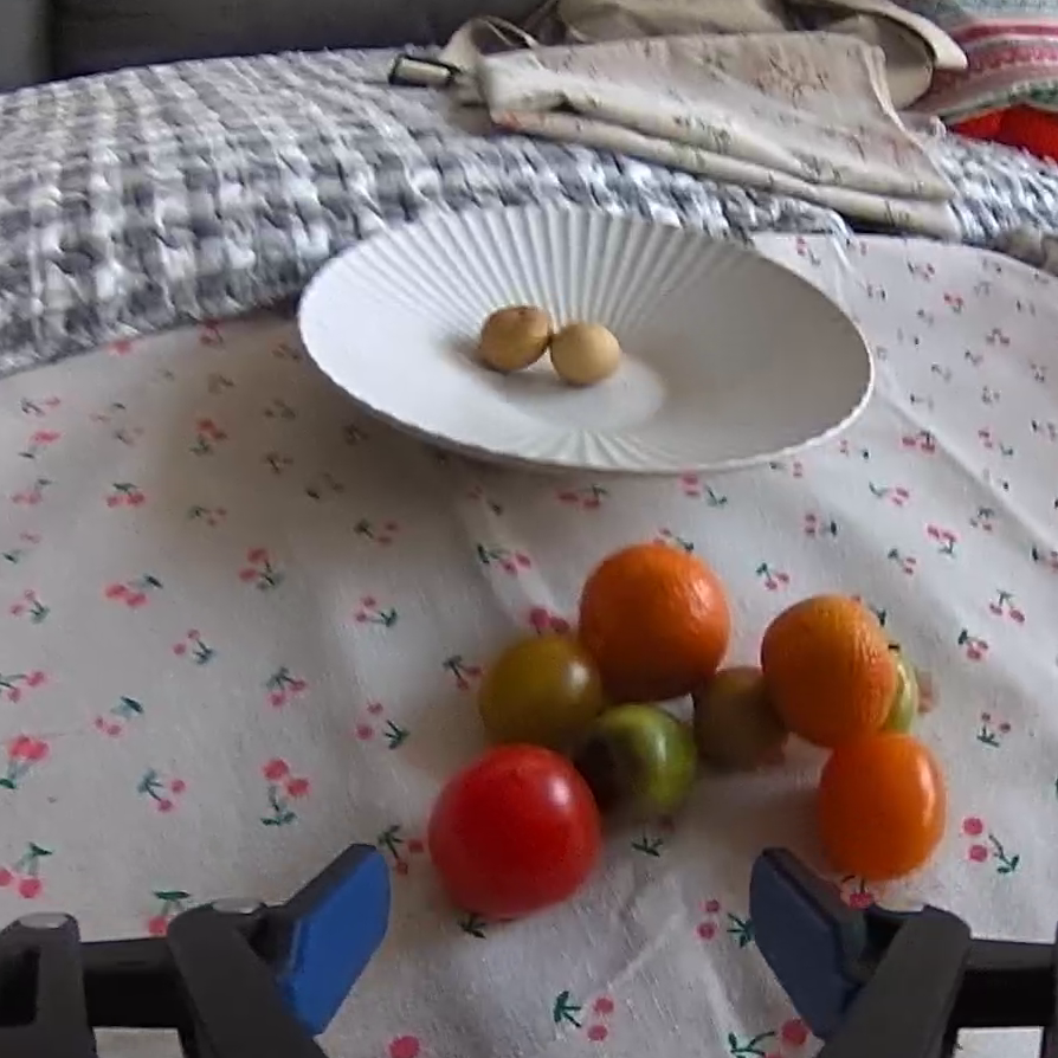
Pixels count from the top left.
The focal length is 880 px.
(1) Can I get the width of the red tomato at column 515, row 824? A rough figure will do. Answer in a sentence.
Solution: The physical width of the red tomato at column 515, row 824 comes out to 0.04 m.
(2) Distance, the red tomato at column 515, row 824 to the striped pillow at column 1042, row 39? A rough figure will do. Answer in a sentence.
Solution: The real-world distance between the red tomato at column 515, row 824 and the striped pillow at column 1042, row 39 is approximately 0.78 m.
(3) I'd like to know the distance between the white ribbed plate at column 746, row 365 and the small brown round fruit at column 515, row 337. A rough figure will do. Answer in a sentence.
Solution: A straight line from the white ribbed plate at column 746, row 365 to the small brown round fruit at column 515, row 337 would be 0.09 m long.
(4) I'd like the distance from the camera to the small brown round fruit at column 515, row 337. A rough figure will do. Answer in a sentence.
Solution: The photo places the small brown round fruit at column 515, row 337 at a depth of 0.33 m.
